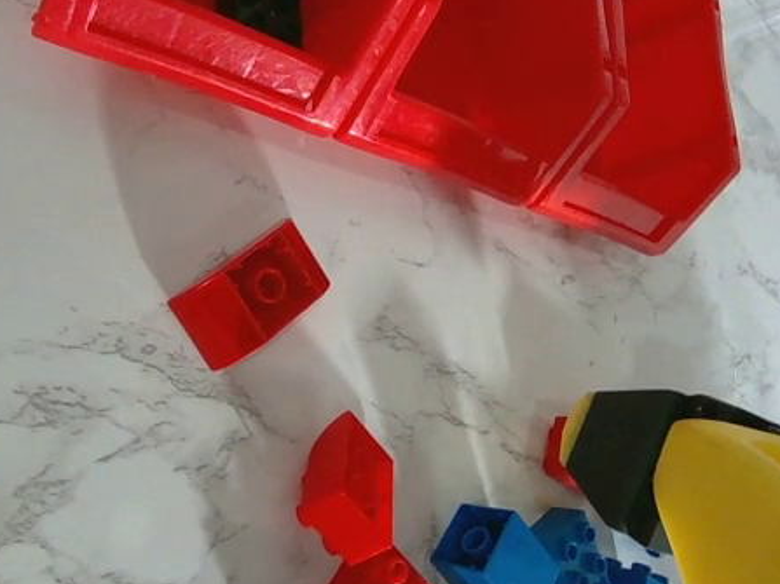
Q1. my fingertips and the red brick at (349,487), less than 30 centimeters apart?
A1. Yes

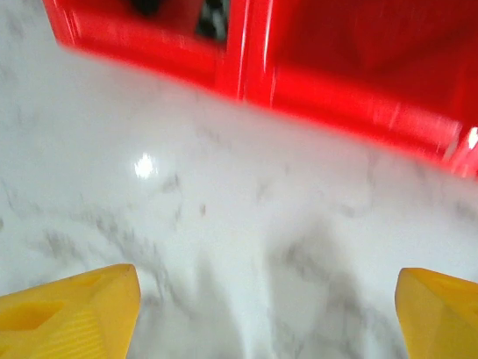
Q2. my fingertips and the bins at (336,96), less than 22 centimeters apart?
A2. Yes

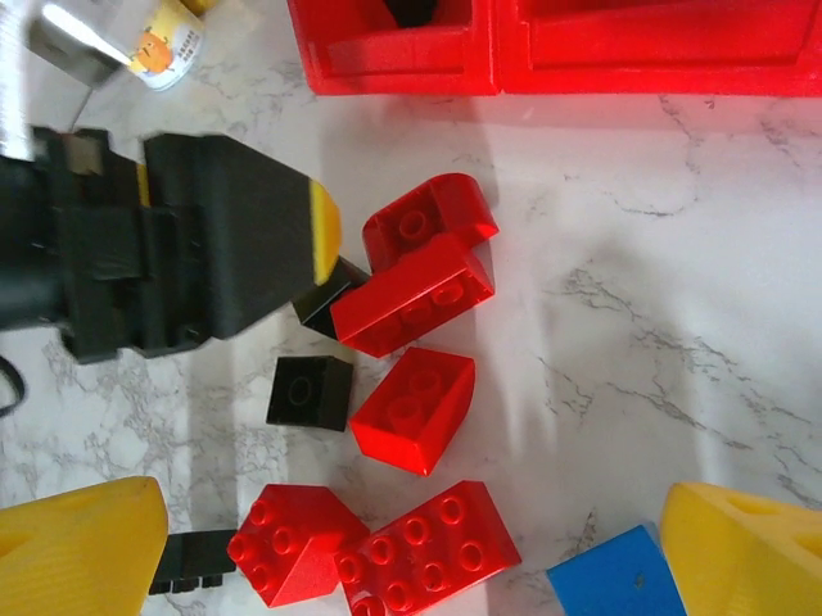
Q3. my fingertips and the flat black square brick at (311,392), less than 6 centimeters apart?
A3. No

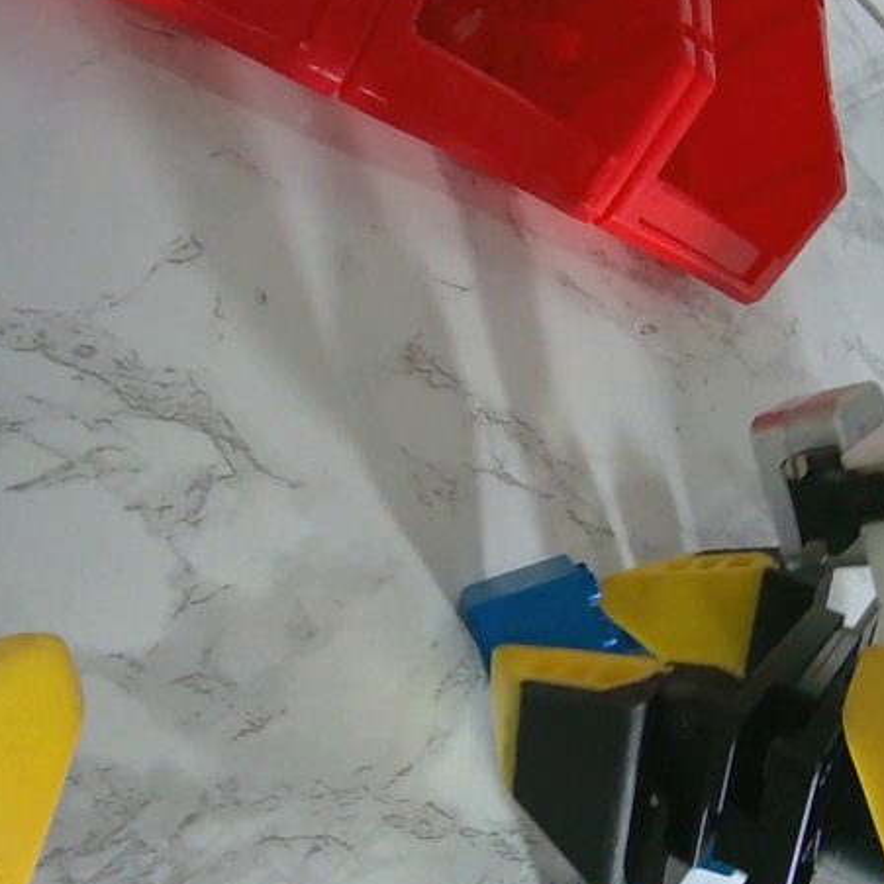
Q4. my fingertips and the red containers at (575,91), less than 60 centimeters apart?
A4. Yes

